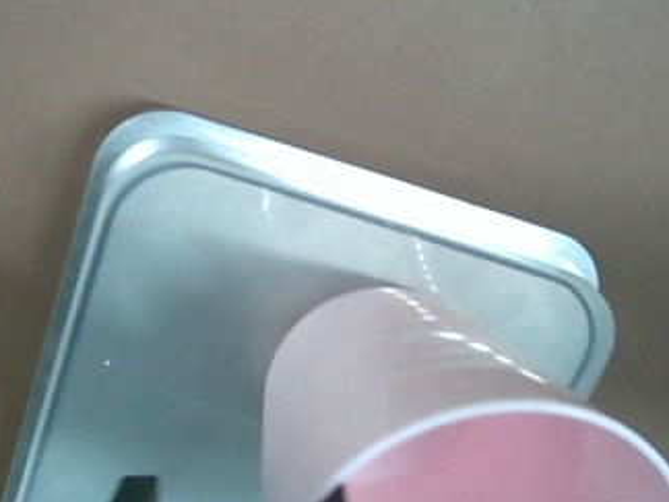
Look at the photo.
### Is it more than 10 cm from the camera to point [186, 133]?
Yes

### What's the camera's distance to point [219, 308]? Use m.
It's roughly 0.197 m from the lens.

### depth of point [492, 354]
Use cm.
Looks like 17.5 cm.

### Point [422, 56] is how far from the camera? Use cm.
I'd say 22.4 cm.

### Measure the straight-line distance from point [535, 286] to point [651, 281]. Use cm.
About 6.8 cm apart.

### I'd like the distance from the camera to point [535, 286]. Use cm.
Close to 21.0 cm.

